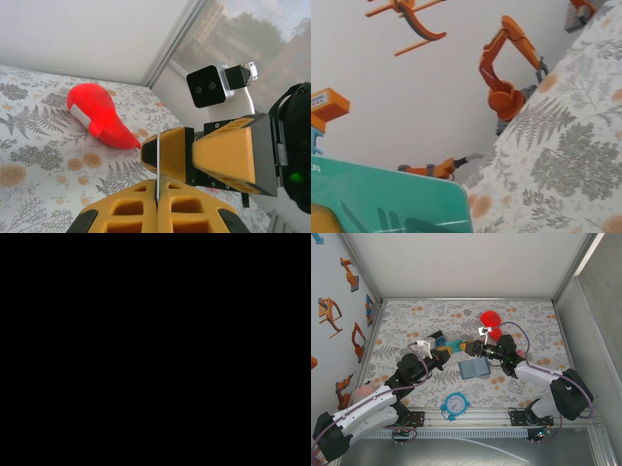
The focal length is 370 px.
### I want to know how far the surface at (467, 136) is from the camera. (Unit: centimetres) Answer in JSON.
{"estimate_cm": 73.3}

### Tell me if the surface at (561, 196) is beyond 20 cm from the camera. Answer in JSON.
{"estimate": true}

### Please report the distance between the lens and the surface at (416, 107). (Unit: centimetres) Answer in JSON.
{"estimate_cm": 69.0}

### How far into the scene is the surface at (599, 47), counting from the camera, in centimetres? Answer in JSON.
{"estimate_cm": 58.2}

